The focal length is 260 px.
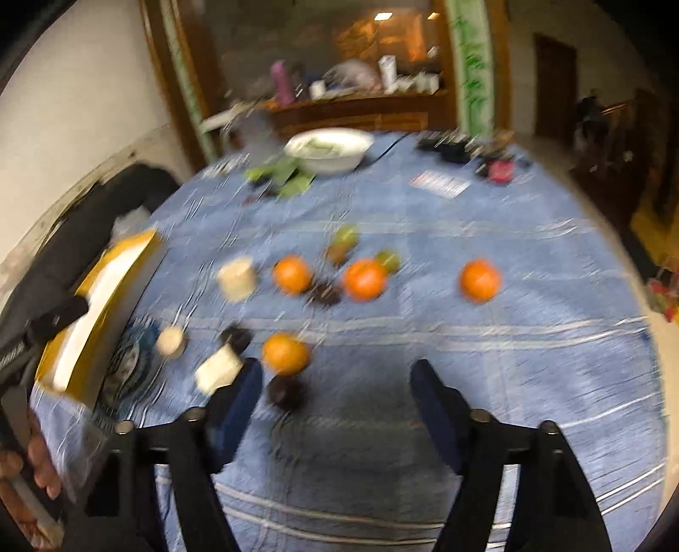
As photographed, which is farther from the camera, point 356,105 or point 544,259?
point 356,105

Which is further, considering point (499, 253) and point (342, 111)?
point (342, 111)

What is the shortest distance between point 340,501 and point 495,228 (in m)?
0.314

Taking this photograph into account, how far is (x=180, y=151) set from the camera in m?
1.386

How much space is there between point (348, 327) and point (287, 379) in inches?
2.55

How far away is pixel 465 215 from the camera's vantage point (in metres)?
0.291

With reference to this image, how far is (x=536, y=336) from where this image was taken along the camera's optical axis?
165 mm

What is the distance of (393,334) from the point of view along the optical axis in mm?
197

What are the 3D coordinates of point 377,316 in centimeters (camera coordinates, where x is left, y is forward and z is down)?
(-3.4, 21.2, 2.0)

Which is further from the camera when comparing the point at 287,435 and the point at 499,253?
the point at 499,253

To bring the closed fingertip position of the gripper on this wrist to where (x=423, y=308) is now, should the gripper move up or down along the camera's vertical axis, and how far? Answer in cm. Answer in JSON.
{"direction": "up", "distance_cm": 2.3}

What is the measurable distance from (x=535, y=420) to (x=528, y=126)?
449.7cm

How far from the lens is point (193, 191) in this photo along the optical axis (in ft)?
1.761

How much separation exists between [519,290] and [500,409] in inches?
4.64

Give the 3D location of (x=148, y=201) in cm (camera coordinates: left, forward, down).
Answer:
(97.0, 104.1, -47.4)

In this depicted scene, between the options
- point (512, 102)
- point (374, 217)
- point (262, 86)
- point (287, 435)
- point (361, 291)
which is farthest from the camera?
point (262, 86)

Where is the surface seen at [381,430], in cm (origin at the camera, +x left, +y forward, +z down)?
(-3.0, 14.8, 8.8)

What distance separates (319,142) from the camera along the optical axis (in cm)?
44.3

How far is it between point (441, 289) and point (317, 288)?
0.362 feet

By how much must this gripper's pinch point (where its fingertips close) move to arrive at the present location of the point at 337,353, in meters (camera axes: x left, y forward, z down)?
(-0.001, 0.066, 0.009)

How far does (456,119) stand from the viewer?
83.3 centimetres

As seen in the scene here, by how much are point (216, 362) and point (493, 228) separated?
12.63 inches

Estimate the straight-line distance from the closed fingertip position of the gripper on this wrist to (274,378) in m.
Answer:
0.074

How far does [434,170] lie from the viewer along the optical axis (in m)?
0.391

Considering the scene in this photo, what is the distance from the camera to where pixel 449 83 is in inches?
28.35

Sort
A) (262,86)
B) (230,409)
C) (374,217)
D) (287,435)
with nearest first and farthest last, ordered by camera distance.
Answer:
(230,409)
(287,435)
(374,217)
(262,86)

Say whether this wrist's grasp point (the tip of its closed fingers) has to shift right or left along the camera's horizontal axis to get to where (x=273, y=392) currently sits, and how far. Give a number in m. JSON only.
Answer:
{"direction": "left", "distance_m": 0.046}
